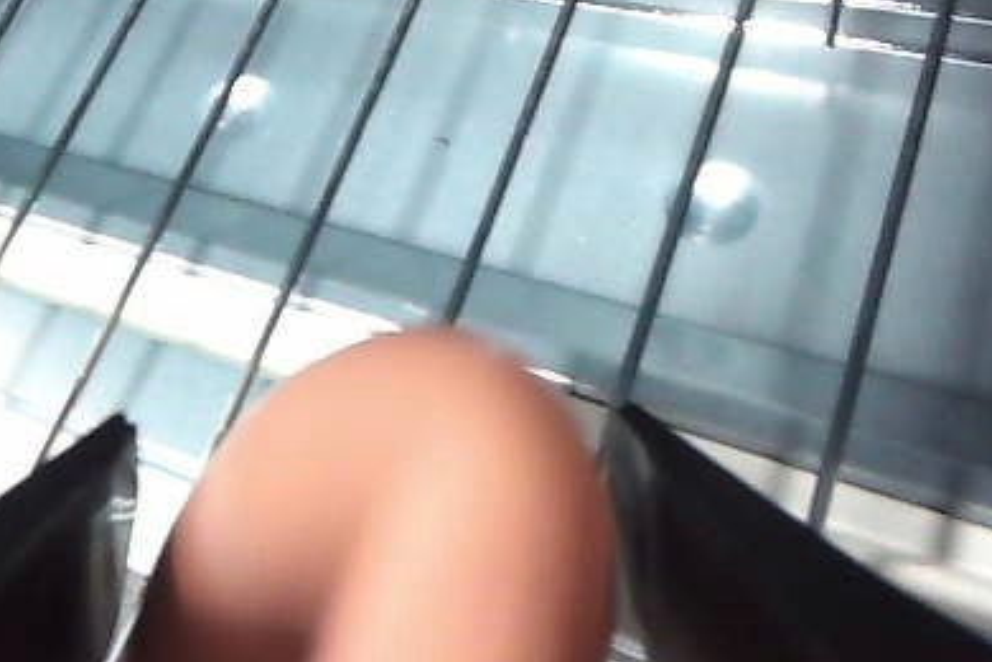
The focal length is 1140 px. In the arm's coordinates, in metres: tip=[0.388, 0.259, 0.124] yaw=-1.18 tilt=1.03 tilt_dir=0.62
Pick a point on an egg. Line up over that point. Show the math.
Egg: at (387, 569)
Going straight down, the gripper lands at: (380, 447)
Error right in the picture ≈ 0.007 m
Error up in the picture ≈ -0.019 m
Picture right, in the arm's axes = (cos(yaw), sin(yaw)) = (cos(-1.18), sin(-1.18)) = (0.381, -0.925)
Picture up, in the arm's axes = (-sin(yaw), cos(yaw)) = (0.925, 0.381)
Move = error right × picture right + error up × picture up = 0.007 × (0.381, -0.925) + (-0.019) × (0.925, 0.381) = (-0.015, -0.014) m
New position = tip + move = (0.388, 0.259) + (-0.015, -0.014) = (0.373, 0.245) m
Distance to move = √((-0.015)² + (-0.014)²) = 0.021 m
Lined up already (within 0.02 m)? 0.021 ≥ 0.02, so no
